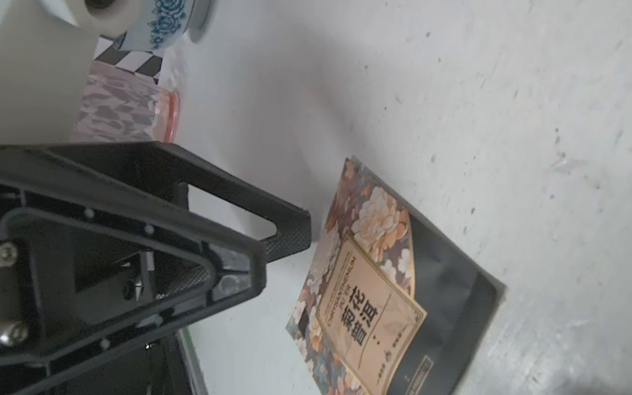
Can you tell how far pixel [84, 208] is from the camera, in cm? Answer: 13.5
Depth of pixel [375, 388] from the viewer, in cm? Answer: 14.2
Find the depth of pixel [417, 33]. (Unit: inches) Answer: 5.6
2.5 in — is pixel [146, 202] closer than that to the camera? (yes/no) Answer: no
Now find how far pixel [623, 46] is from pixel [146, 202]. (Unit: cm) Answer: 12.9
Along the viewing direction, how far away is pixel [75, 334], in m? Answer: 0.141
